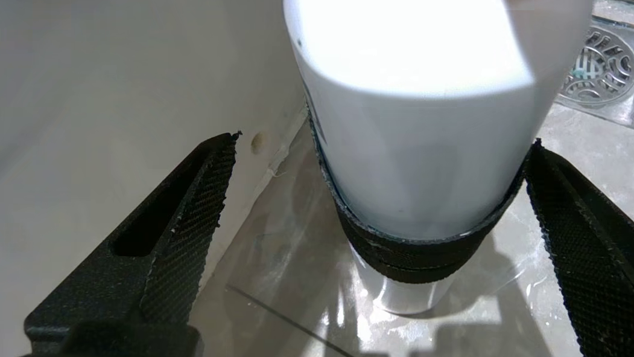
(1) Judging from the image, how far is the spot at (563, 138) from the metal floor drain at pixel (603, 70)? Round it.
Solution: 3in.
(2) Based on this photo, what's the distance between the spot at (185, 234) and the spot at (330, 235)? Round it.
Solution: 8in.
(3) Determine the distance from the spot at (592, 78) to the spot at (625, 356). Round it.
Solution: 12in.
